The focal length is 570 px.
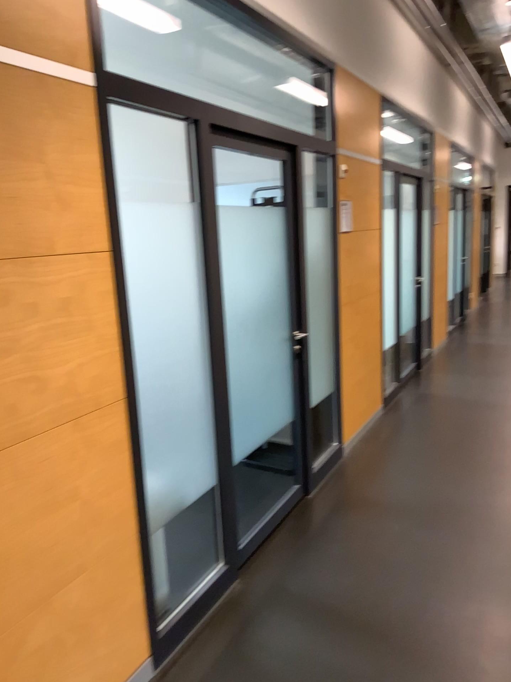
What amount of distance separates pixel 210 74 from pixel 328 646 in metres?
3.91

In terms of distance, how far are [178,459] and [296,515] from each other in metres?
1.20

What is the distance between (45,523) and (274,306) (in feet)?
6.04

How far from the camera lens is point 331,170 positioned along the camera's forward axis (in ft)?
12.6

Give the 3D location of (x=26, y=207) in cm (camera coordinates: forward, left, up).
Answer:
(156, 63, 37)

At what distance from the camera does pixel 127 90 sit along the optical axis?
1.91 meters

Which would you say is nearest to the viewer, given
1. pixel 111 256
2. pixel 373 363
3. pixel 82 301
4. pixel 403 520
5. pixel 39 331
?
pixel 39 331

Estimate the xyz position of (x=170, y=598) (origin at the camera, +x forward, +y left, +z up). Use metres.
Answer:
(2.57, 0.38, -1.16)

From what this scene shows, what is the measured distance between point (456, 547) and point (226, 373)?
146cm

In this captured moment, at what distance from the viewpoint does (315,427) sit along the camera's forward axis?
383cm

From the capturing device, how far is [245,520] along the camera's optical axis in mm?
3145

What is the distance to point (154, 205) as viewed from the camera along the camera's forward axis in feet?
7.09

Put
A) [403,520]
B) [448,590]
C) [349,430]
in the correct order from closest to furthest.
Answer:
[448,590] → [403,520] → [349,430]

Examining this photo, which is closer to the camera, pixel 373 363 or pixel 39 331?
pixel 39 331

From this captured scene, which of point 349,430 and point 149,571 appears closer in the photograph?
point 149,571

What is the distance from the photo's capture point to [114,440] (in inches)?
77.1

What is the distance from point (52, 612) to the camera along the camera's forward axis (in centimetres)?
173

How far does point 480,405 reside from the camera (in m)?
4.96

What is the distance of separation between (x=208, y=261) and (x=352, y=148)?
2112 millimetres

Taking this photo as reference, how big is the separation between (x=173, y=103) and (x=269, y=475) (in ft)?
7.84

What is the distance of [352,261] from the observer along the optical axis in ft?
14.1

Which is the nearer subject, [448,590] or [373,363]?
[448,590]

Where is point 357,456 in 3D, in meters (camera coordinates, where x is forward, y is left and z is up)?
(4.06, -0.73, -0.83)
